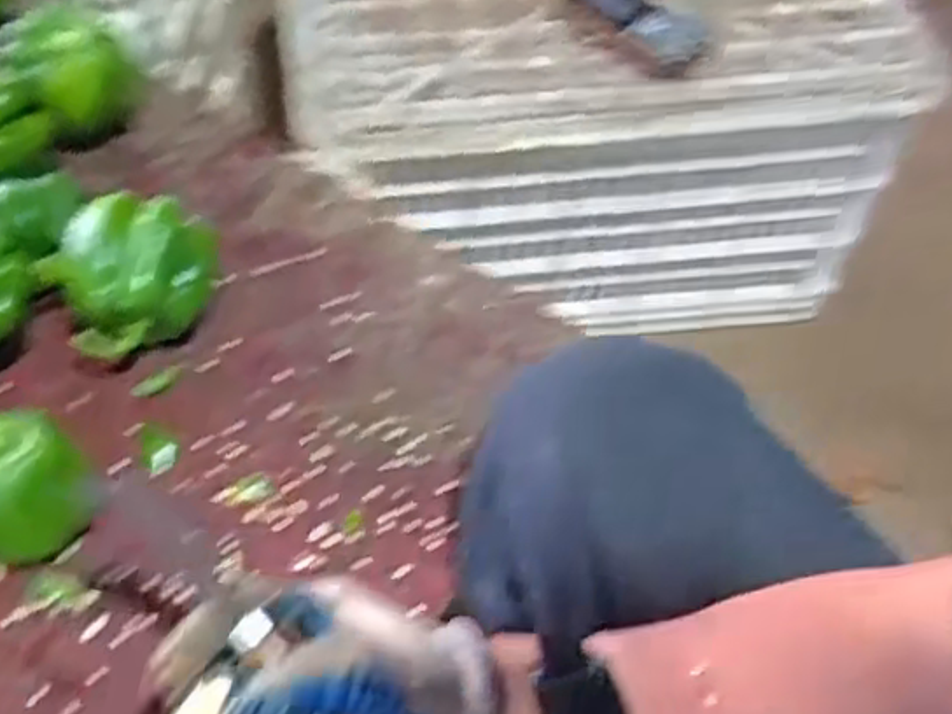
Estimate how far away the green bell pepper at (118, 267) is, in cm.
66.5
